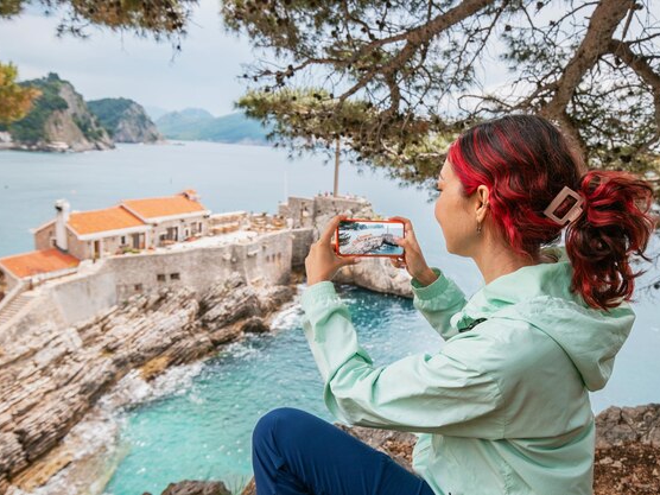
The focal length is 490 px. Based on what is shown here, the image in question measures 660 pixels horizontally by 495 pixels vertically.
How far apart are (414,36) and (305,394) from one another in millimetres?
14384

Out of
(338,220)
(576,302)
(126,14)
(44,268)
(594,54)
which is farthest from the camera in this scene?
(44,268)

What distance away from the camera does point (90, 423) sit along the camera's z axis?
12.6m

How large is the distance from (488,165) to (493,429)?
0.50 m

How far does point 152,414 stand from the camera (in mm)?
13487

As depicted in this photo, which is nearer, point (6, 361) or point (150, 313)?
point (6, 361)

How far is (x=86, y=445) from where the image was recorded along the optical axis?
11.7m

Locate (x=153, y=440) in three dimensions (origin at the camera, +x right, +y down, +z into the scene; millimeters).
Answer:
(-4515, 4965, 12640)

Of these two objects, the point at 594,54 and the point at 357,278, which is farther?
the point at 357,278

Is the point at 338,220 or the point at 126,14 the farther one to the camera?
the point at 126,14

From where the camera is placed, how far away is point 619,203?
3.02 feet

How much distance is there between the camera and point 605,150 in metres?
3.97

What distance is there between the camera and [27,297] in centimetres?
1307

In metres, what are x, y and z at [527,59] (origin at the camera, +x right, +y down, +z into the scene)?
(1.72, -1.64, 4.20)

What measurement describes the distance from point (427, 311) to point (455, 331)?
10 cm

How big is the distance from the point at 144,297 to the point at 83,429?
4.88 meters

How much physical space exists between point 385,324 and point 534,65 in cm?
1824

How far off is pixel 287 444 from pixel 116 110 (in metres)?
78.3

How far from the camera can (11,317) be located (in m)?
12.8

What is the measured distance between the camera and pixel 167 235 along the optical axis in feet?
66.7

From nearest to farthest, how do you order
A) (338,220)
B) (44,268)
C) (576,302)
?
(576,302) < (338,220) < (44,268)

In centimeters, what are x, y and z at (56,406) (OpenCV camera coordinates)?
(-648, 377, 1175)

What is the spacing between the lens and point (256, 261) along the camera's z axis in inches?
783
